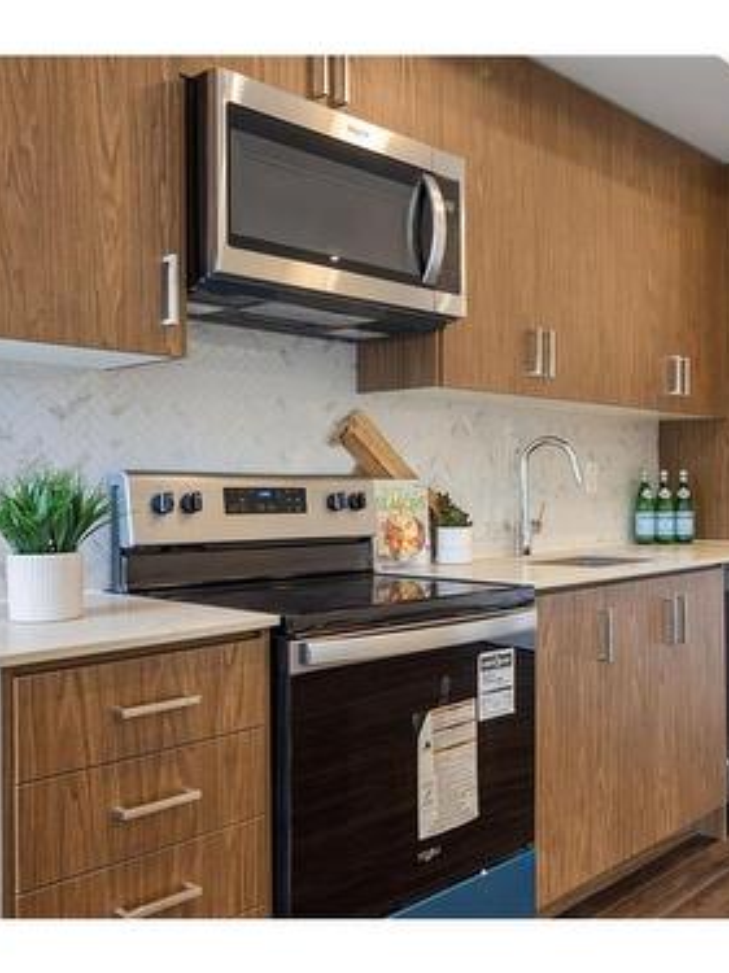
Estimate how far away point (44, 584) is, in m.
1.59
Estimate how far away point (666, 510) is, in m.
3.55
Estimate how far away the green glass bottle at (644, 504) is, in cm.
359.4
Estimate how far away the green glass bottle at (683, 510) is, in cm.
354.5
